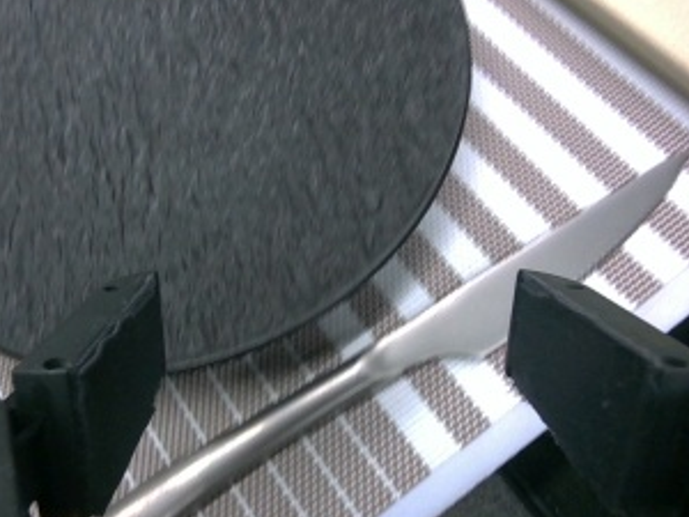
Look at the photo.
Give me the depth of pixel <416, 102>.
6.5 inches, roughly.
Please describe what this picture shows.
The picture shows a dark, textured round plate and a metal knife on a striped woven mat, with two black gripper fingers at the lower edges.
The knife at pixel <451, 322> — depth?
I'd estimate 6.3 inches.
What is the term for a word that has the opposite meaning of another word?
Such a word is called an antonym.
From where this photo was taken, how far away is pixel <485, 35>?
7.7 inches or so.
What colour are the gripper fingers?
The gripper fingers are black.
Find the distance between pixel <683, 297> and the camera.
I'd say 6.4 inches.
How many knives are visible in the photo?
There is one knife visible.
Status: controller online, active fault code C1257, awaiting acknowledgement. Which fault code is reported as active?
Fault code C1257.
